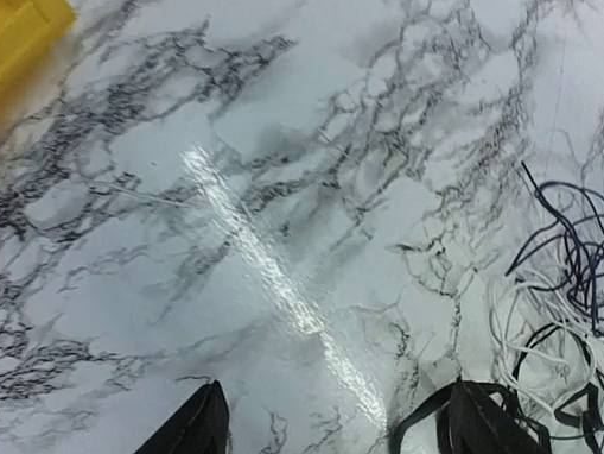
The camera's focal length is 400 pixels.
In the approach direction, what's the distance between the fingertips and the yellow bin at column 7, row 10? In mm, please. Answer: 160 millimeters
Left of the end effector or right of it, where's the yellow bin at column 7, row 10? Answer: Left
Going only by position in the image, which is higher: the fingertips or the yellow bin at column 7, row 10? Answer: The yellow bin at column 7, row 10
